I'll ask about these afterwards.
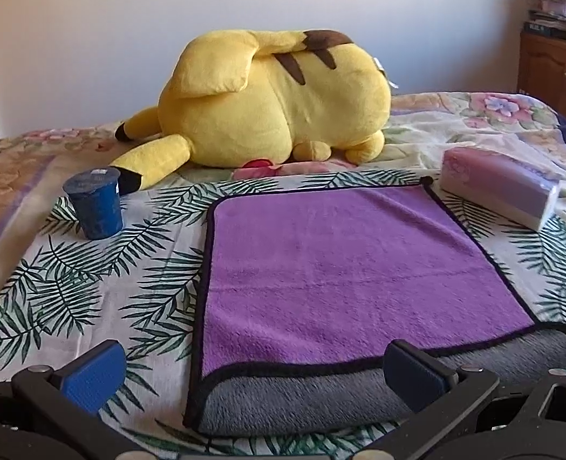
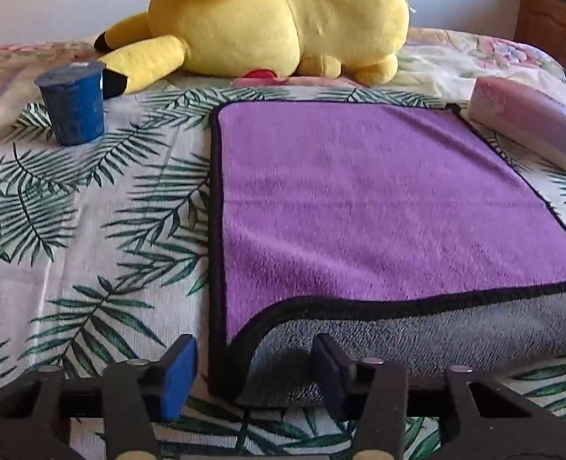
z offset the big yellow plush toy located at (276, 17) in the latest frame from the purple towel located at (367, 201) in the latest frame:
21 cm.
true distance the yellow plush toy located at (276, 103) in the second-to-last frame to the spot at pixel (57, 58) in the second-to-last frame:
130 cm.
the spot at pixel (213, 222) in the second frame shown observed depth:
24 cm.
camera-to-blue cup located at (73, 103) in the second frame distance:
30 cm.
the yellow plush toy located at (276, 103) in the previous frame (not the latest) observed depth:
59 cm.
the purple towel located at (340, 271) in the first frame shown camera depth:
35 cm.
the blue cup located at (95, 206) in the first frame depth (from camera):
39 cm.
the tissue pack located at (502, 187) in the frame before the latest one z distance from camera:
43 cm.
